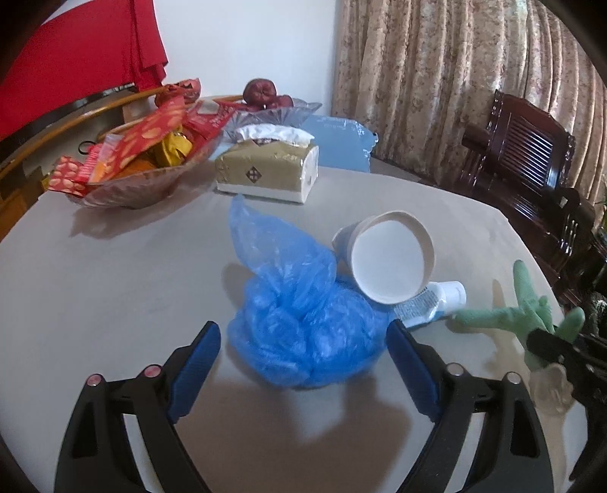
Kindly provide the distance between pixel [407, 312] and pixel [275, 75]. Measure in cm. approx 203.0 cm
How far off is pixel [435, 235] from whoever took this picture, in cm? Roughly 24.2 cm from the viewpoint.
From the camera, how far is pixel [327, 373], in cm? I'd say 10.4 cm.
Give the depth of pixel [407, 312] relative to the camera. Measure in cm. About 14.7 cm.
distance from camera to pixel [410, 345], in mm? 86 mm, roughly.
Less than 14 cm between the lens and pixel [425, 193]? No
